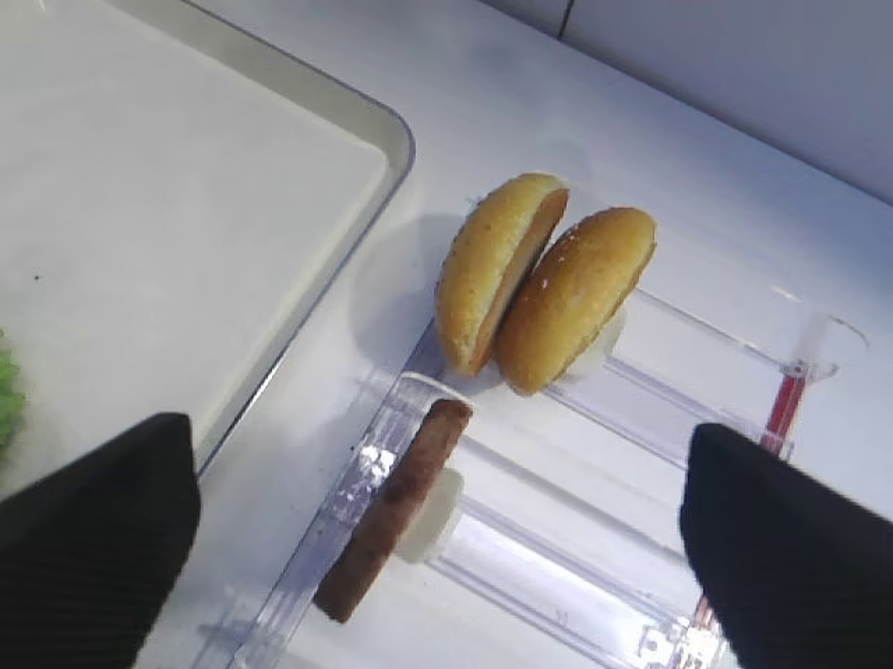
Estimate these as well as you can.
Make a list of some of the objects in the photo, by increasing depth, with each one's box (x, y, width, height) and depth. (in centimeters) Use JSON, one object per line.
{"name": "bread bun", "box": [435, 173, 133, 203], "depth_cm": 25.1}
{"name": "bread bun", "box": [495, 208, 161, 186], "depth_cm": 25.2}
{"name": "green lettuce", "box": [0, 330, 25, 117], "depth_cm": 29.0}
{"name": "clear plastic dispenser", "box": [236, 284, 630, 385], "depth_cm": 31.6}
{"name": "white metal tray", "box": [0, 0, 414, 493], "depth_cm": 35.0}

